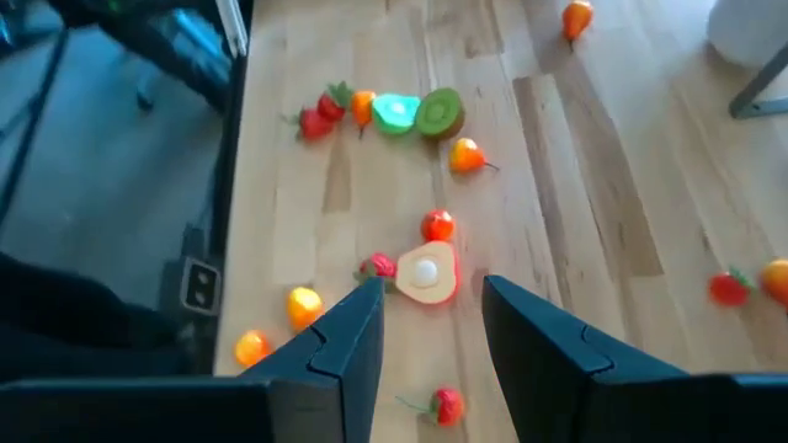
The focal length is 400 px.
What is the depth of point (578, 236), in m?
0.35
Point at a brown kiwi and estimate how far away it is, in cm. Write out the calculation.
Pixel: (441, 111)
Endpoints: (440, 89), (440, 139)
Apparent size = 139 - 89 = 50 px
Actual size: about 5.1 cm
Distance = focal length * actual size / apparent size = 400 * 5.1 / 50 = 40.8 cm
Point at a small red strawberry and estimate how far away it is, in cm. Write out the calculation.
Pixel: (729, 284)
Endpoints: (714, 301), (744, 277)
Apparent size = sqrt((744 - 714)^2 + (301 - 277)^2) = 38 px
Actual size: about 2.9 cm
Distance = focal length * actual size / apparent size = 400 * 2.9 / 38 = 30.5 cm
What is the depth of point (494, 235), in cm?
36.7
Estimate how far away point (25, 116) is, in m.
1.75
